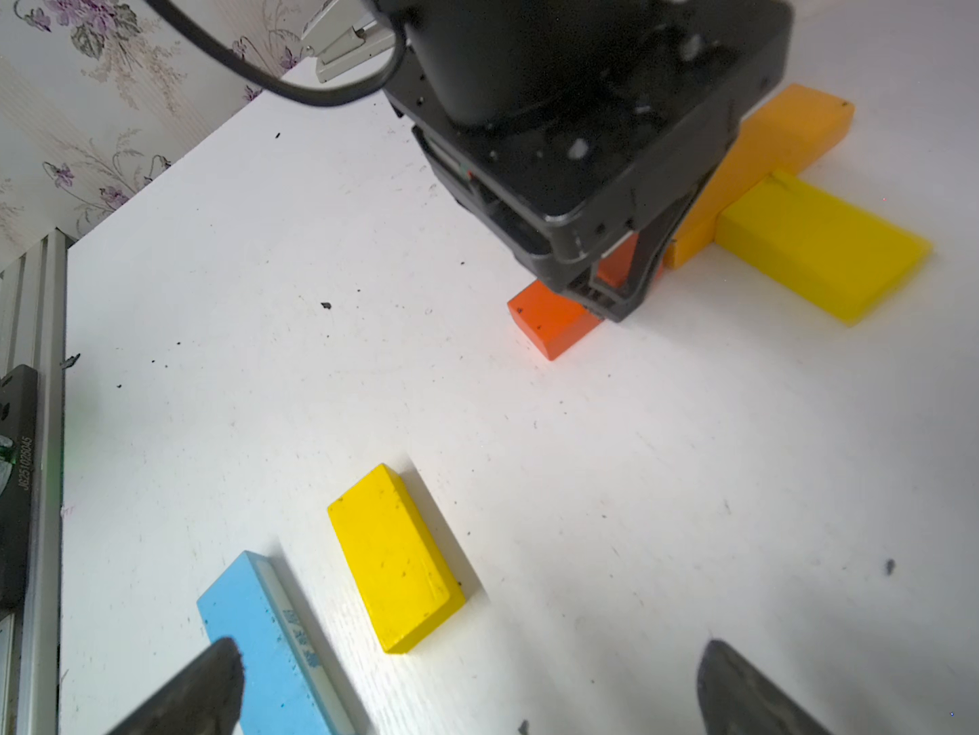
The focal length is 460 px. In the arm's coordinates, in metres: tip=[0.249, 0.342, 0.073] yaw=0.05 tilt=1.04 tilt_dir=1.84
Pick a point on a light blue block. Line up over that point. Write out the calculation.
Light blue block: at (300, 733)
Where the gripper would land: (530, 676)
Gap right in the picture ~ -0.076 m
Gap up in the picture ~ -0.015 m
Picture right, in the arm's axes = (cos(yaw), sin(yaw)) = (cos(0.05), sin(0.05)) = (0.999, 0.050)
Picture up, in the arm's axes = (-sin(yaw), cos(yaw)) = (-0.050, 0.999)
Move = gap right * picture right + gap up * picture up = -0.076 * (0.999, 0.050) + (-0.015) * (-0.050, 0.999) = (-0.075, -0.019) m
New position = tip + move = (0.249, 0.342) + (-0.075, -0.019) = (0.174, 0.323) m
Length of the move = sqrt((-0.075)**2 + (-0.019)**2) = 0.077 m
Lined up before the move (within 0.02 m)? 0.077 >= 0.02, so no
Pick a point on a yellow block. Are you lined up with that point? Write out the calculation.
Yellow block: at (412, 595)
Where the gripper would land: (530, 676)
Gap right in the picture ~ -0.037 m
Gap up in the picture ~ 0.023 m
Picture right, in the arm's axes = (cos(yaw), sin(yaw)) = (cos(0.05), sin(0.05)) = (0.999, 0.050)
Picture up, in the arm's axes = (-sin(yaw), cos(yaw)) = (-0.050, 0.999)
Move = gap right * picture right + gap up * picture up = -0.037 * (0.999, 0.050) + 0.023 * (-0.050, 0.999) = (-0.038, 0.021) m
New position = tip + move = (0.249, 0.342) + (-0.038, 0.021) = (0.211, 0.363) m
Length of the move = sqrt((-0.038)**2 + 0.021**2) = 0.043 m
Lined up (within 0.02 m)? 0.043 >= 0.02, so no
